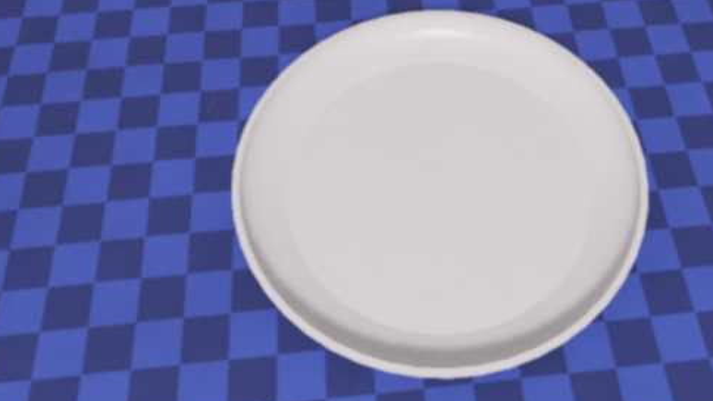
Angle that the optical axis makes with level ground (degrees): 63
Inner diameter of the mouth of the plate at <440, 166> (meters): 0.15
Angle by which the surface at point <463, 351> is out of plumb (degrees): 64
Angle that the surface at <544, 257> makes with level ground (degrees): 0
